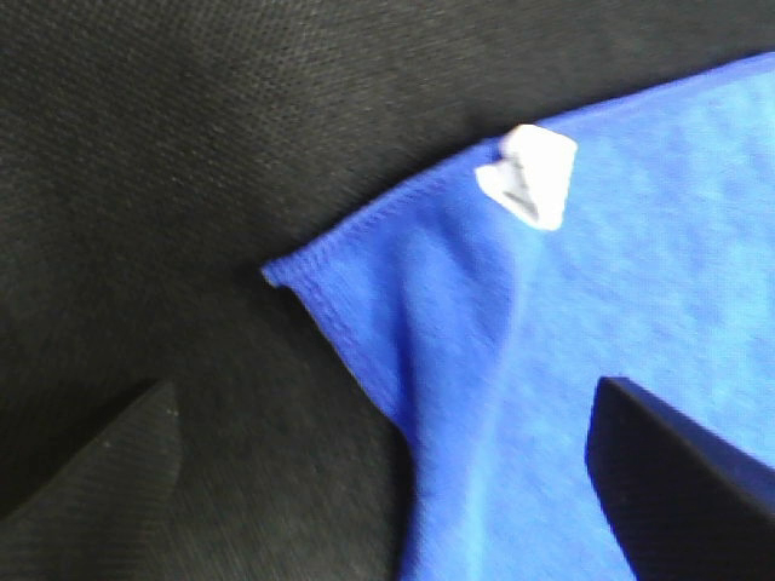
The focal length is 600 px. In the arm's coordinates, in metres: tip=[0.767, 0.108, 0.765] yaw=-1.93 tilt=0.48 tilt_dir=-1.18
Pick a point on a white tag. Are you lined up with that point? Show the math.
White tag: at (528, 182)
Going straight down, the gripper lands at: (348, 393)
Gap right in the image ~ 0.045 m
Gap up in the image ~ 0.052 m
Image right, in the arm's axes = (cos(yaw), sin(yaw)) = (cos(-1.93), sin(-1.93)) = (-0.352, -0.936)
Image up, in the arm's axes = (-sin(yaw), cos(yaw)) = (0.936, -0.352)
Move = gap right * image right + gap up * image up = 0.045 * (-0.352, -0.936) + 0.052 * (0.936, -0.352) = (0.033, -0.060) m
Target = tip + move = (0.767, 0.108) + (0.033, -0.060) = (0.800, 0.048) m
Distance to move = sqrt(0.033**2 + (-0.060)**2) = 0.068 m
Lined up (within 0.02 m)? 0.068 >= 0.02, so no
